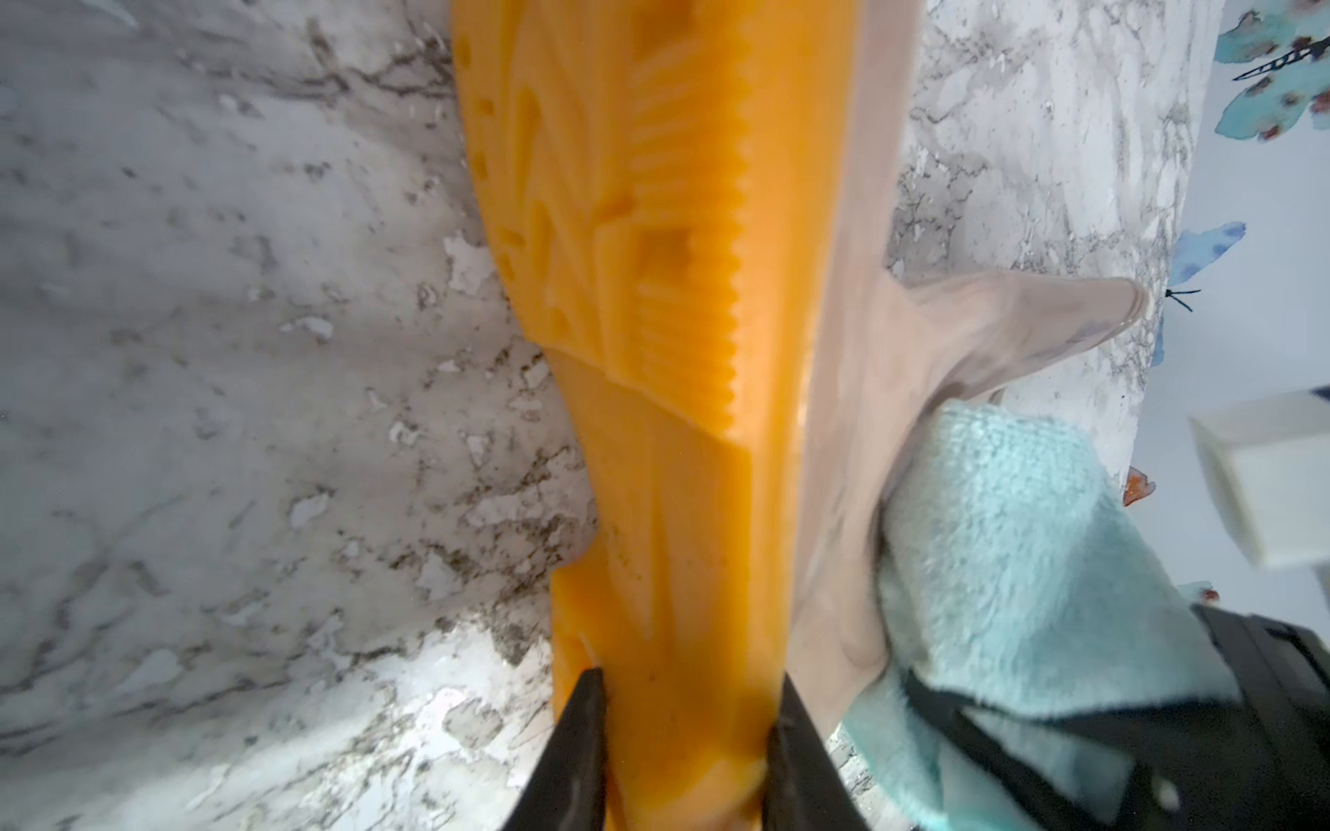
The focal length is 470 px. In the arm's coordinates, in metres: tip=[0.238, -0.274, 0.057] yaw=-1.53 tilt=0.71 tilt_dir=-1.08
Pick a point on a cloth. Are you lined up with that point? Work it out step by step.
Cloth: pixel (1036, 615)
Spot straight below the gripper: (577, 597)
Error right in the picture: about 0.120 m
Error up in the picture: about -0.015 m
Picture right, in the arm's axes = (cos(yaw), sin(yaw)) = (cos(-1.53), sin(-1.53)) = (0.041, -0.999)
Picture up, in the arm's axes = (-sin(yaw), cos(yaw)) = (0.999, 0.041)
Move = error right * picture right + error up * picture up = 0.120 * (0.041, -0.999) + (-0.015) * (0.999, 0.041) = (-0.010, -0.120) m
New position = tip + move = (0.238, -0.274) + (-0.010, -0.120) = (0.228, -0.394) m
Distance to move = sqrt((-0.010)^2 + (-0.120)^2) = 0.120 m
Lined up (within 0.02 m)? 0.120 >= 0.02, so no
